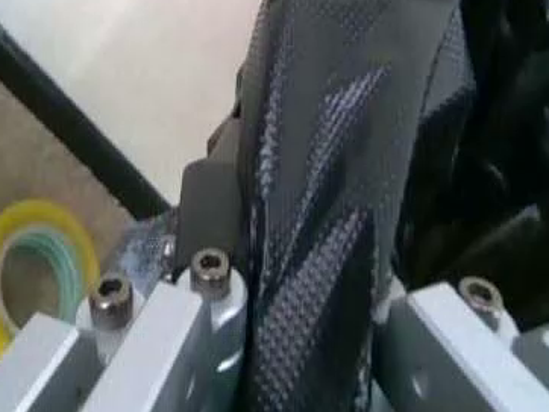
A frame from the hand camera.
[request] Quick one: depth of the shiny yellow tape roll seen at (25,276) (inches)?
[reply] 18.4
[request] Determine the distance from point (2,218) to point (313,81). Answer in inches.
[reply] 16.2
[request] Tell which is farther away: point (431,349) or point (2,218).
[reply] point (2,218)
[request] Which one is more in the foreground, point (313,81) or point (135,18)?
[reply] point (313,81)
